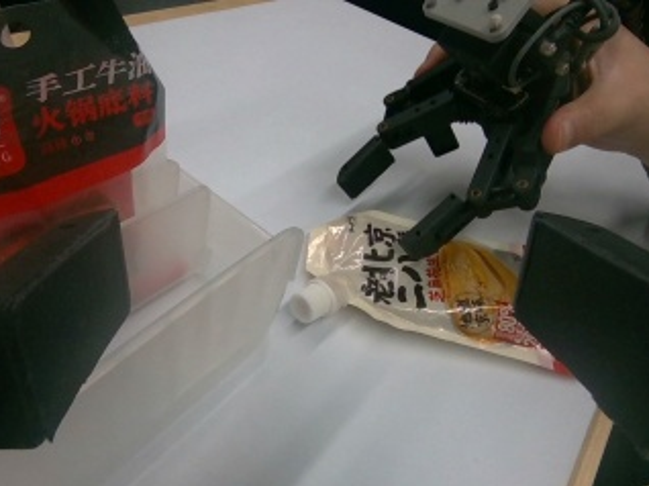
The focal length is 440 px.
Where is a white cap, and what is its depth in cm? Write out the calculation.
Position in the image: (317, 301)
Edge pixels: (297, 317), (332, 289)
Apparent size = sqrt((332 - 297)^2 + (317 - 289)^2) = 45 px
Real size: about 2.3 cm
Depth = focal length * real size / apparent size = 440 * 2.3 / 45 = 22.5 cm
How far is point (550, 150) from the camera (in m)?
0.232
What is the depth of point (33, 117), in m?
0.137
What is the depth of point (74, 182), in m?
0.159
